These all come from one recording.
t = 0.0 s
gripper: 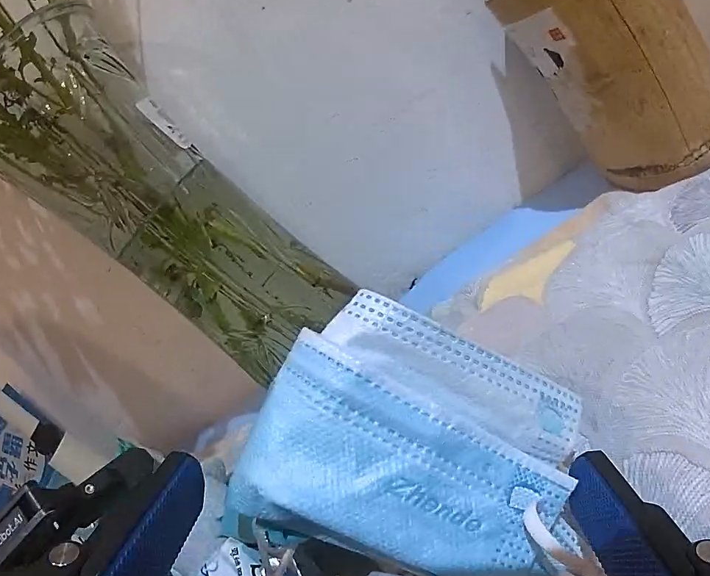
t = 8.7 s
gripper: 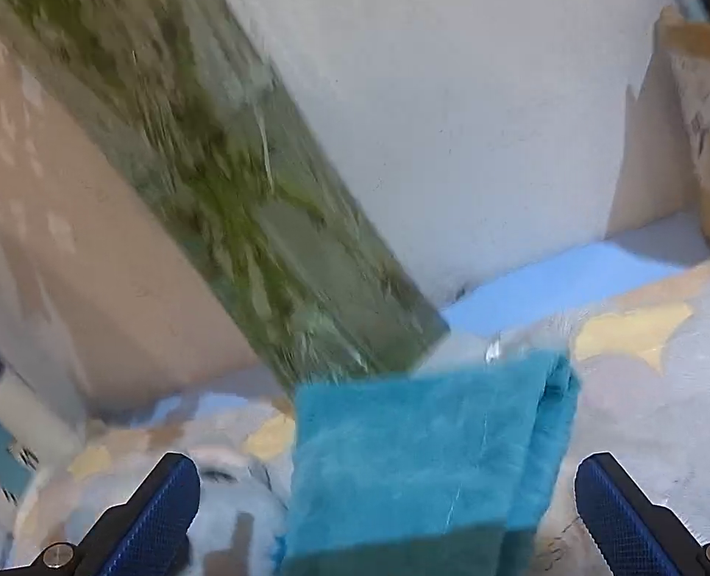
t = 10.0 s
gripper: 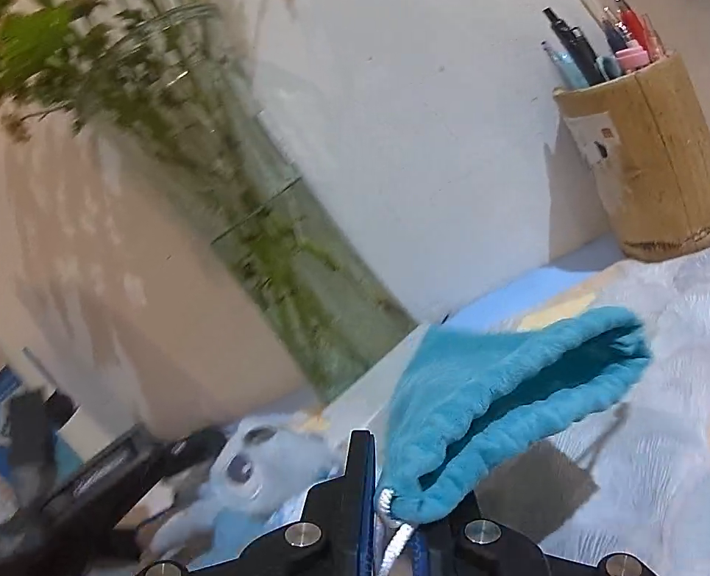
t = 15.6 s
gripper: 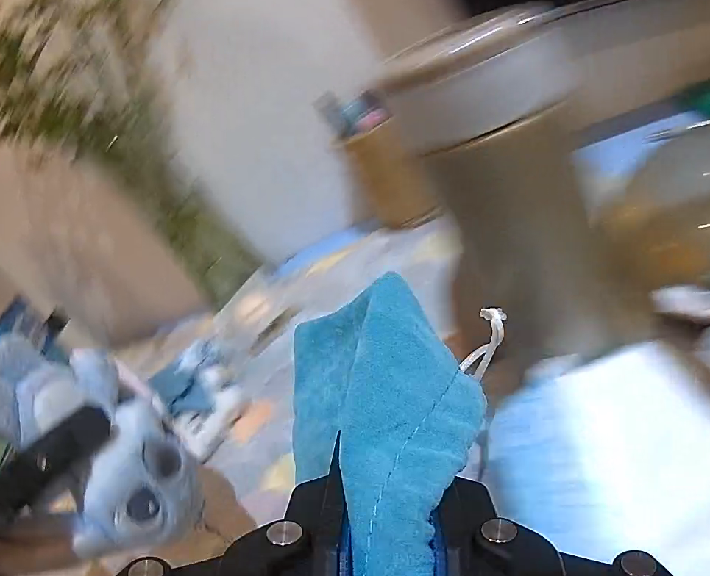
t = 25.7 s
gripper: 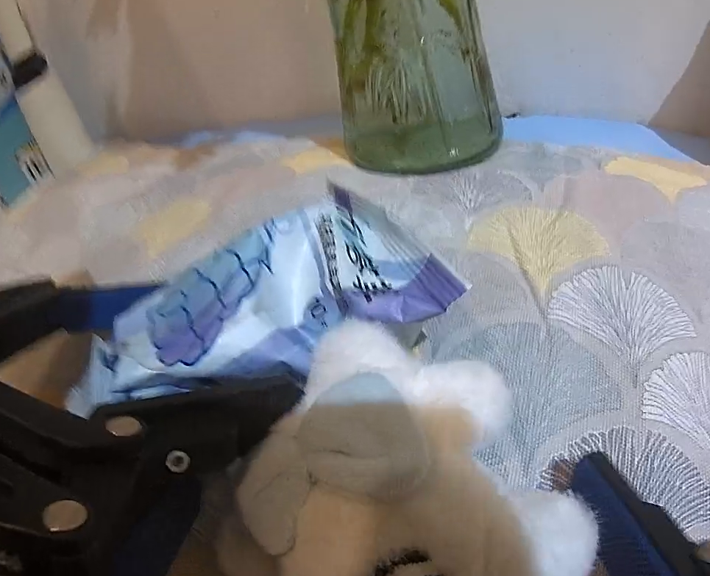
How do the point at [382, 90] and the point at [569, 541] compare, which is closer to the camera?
point at [569, 541]
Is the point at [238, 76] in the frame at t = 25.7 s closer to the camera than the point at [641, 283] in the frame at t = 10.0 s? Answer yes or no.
no
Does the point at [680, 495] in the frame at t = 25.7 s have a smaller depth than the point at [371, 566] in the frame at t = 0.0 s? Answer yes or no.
yes
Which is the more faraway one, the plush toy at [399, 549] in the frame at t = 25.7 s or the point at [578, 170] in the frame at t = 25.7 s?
point at [578, 170] in the frame at t = 25.7 s
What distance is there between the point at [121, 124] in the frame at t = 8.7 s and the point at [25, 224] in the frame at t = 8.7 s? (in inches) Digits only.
8.0
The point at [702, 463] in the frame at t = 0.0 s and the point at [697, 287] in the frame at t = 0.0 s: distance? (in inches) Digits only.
2.6
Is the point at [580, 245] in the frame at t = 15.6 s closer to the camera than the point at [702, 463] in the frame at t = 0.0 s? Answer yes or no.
no
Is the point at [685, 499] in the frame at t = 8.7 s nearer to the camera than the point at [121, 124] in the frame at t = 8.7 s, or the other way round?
point at [685, 499] in the frame at t = 8.7 s
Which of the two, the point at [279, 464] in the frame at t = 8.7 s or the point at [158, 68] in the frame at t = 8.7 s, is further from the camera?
point at [279, 464] in the frame at t = 8.7 s
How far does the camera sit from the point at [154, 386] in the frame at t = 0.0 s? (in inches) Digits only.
16.0
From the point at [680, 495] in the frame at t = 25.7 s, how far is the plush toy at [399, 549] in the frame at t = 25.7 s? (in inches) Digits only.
3.3
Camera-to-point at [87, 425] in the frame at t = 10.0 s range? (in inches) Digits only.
16.2
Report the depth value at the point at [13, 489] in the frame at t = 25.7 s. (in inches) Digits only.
2.1
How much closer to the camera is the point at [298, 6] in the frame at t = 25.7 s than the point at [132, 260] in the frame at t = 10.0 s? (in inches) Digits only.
4.4
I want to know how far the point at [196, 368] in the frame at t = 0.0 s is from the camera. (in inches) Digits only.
15.3
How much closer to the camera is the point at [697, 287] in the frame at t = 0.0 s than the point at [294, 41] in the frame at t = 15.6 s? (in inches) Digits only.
13.0
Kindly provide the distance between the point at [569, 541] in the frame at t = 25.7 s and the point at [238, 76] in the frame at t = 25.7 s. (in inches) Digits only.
14.4
